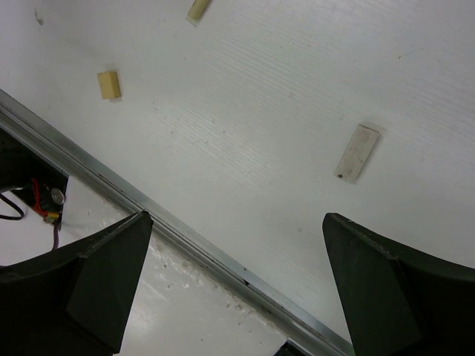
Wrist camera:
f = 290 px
### Tell me how wide the small whitish eraser @ (365,137) is. Use centimetres.
Around 2.1cm.

### wondering how long the small whitish eraser @ (365,137) is
Use centimetres.
Around 5.5cm.

### How far away from the viewer does the small whitish eraser @ (365,137) sit? Use centimetres.
Around 26.6cm.

